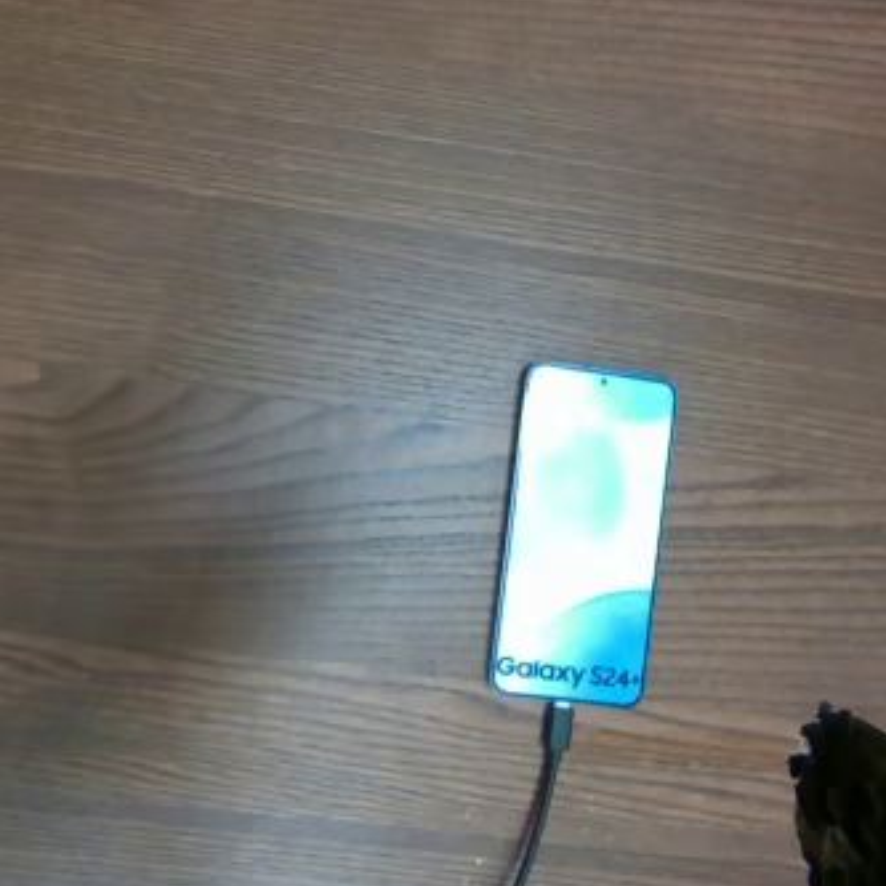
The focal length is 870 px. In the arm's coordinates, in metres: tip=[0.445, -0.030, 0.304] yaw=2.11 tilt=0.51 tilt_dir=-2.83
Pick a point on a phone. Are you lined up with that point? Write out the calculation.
Phone: at (594, 432)
Spot straight below the gripper: (253, 560)
Offset right in the picture ≈ 0.159 m
Offset up in the picture ≈ 0.062 m
Picture right, in the arm's axes = (cos(yaw), sin(yaw)) = (cos(2.11), sin(2.11)) = (-0.513, 0.858)
Picture up, in the arm's axes = (-sin(yaw), cos(yaw)) = (-0.858, -0.513)
Move = offset right × picture right + offset up × picture up = 0.159 × (-0.513, 0.858) + 0.062 × (-0.858, -0.513) = (-0.135, 0.105) m
Target = tip + move = (0.445, -0.030) + (-0.135, 0.105) = (0.310, 0.075) m
Distance to move = √((-0.135)² + 0.105²) = 0.171 m
Lined up (within 0.02 m)? 0.171 ≥ 0.02, so no
